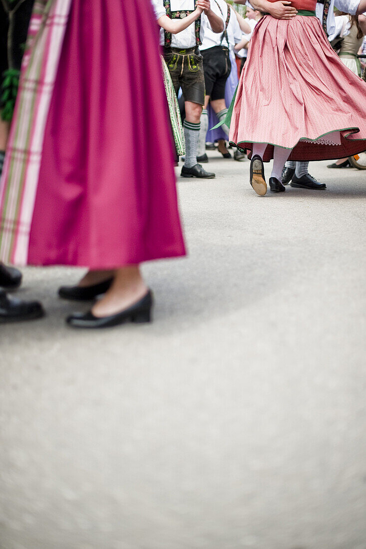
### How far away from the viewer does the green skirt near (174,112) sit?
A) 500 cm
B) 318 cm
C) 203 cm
A

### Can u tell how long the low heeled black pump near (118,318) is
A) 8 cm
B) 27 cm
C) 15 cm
B

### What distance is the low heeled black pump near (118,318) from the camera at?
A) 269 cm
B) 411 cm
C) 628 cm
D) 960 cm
A

